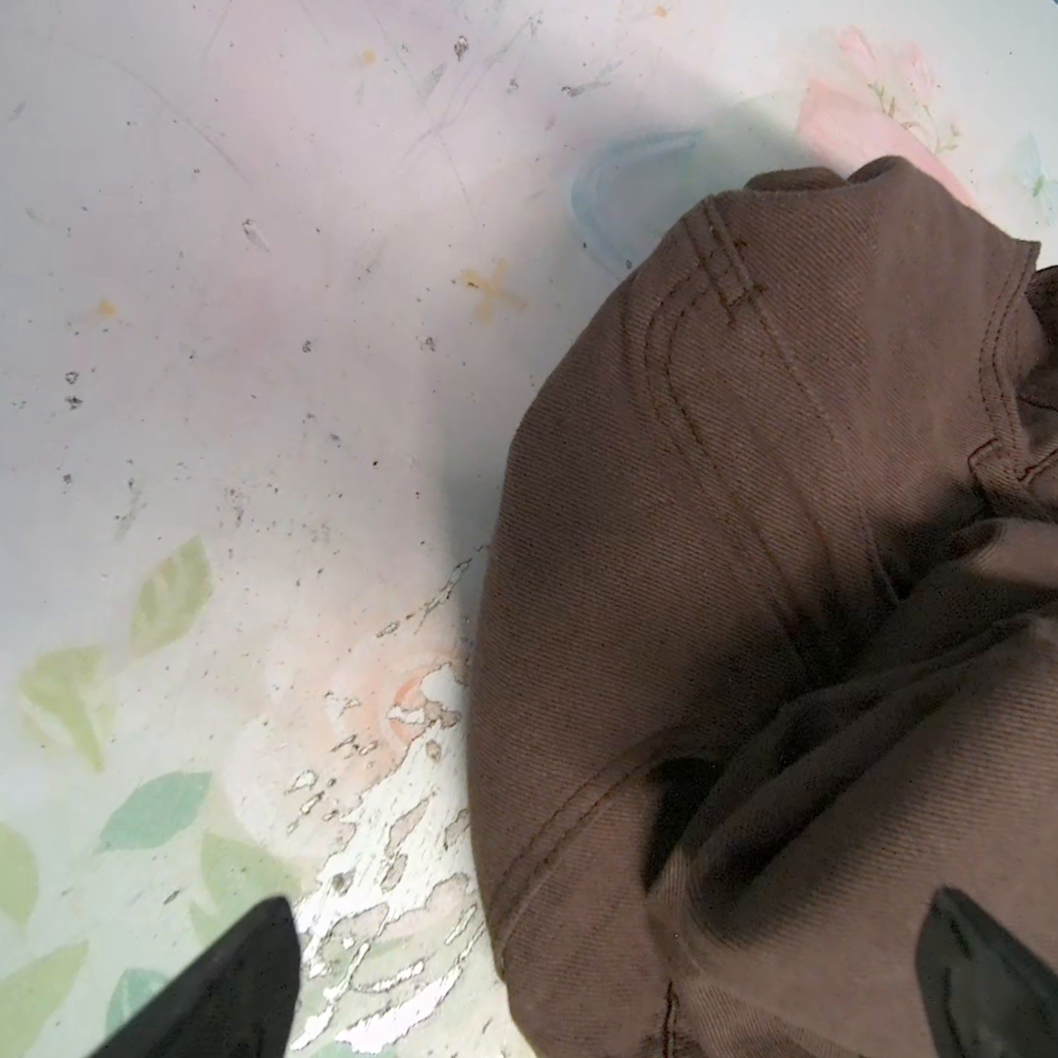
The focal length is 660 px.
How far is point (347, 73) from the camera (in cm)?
21.9
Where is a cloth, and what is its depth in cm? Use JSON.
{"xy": [836, 381], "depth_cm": 18.3}
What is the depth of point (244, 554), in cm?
19.2
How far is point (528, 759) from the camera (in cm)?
18.2
